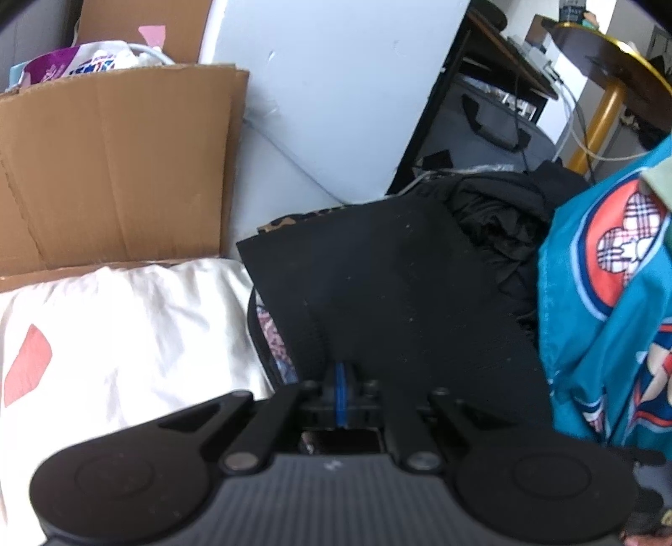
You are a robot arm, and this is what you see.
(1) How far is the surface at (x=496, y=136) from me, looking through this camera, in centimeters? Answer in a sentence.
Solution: From the viewpoint of this photo, the surface at (x=496, y=136) is 47.3 cm away.
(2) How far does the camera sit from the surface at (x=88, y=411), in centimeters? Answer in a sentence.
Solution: In camera coordinates, the surface at (x=88, y=411) has a depth of 17.3 cm.
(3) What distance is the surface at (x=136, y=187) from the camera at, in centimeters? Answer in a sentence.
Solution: From the viewpoint of this photo, the surface at (x=136, y=187) is 22.4 cm away.
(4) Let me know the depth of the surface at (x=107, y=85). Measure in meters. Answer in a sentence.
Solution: The surface at (x=107, y=85) lies at roughly 0.139 m from the camera.
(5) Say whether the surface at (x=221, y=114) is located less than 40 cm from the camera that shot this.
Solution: Yes.
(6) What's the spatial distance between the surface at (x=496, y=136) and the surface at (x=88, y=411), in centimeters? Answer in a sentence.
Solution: The actual distance between the surface at (x=496, y=136) and the surface at (x=88, y=411) is close to 70.7 cm.
